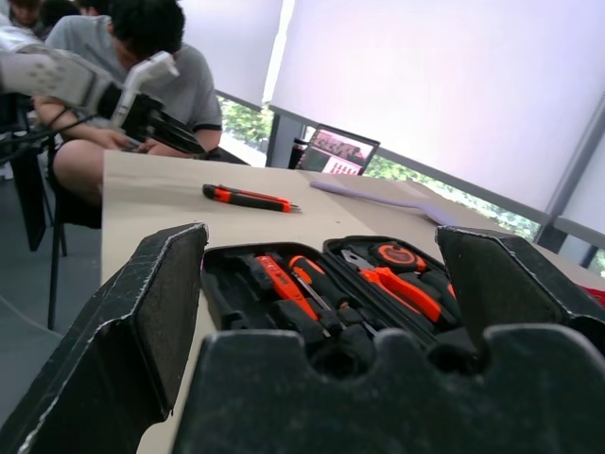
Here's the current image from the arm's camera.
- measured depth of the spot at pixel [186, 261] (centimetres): 8.5
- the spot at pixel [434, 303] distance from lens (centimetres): 35.8
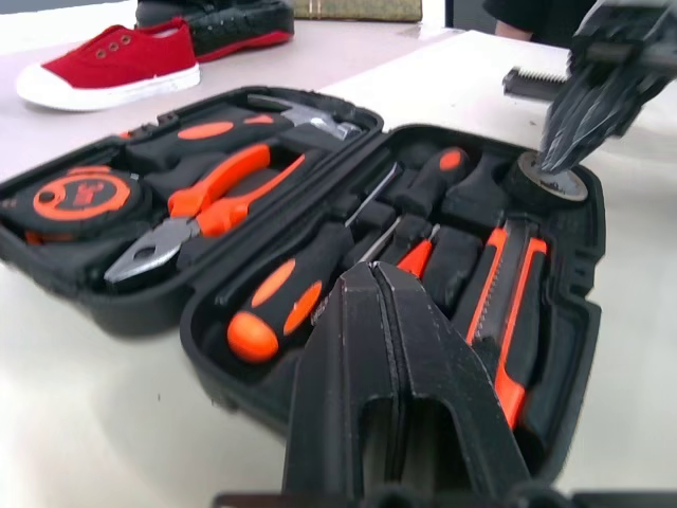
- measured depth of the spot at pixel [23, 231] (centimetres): 18.7
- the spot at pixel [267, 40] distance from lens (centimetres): 51.5
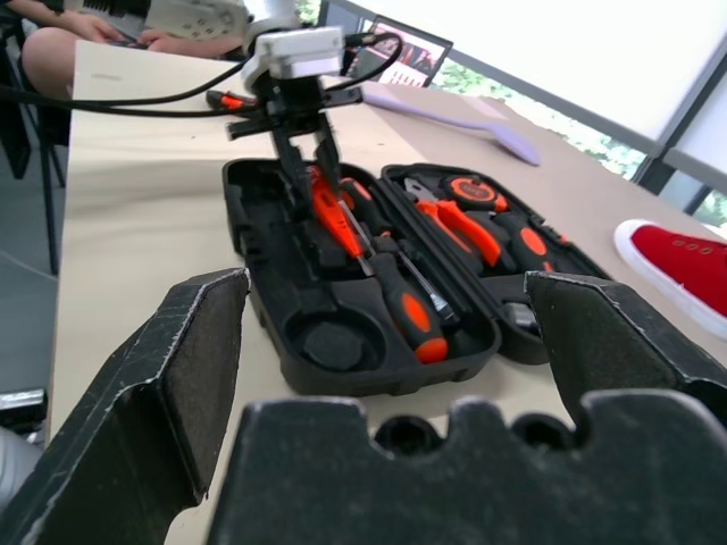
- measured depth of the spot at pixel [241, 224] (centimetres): 31.4
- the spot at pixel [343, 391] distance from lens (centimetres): 23.7
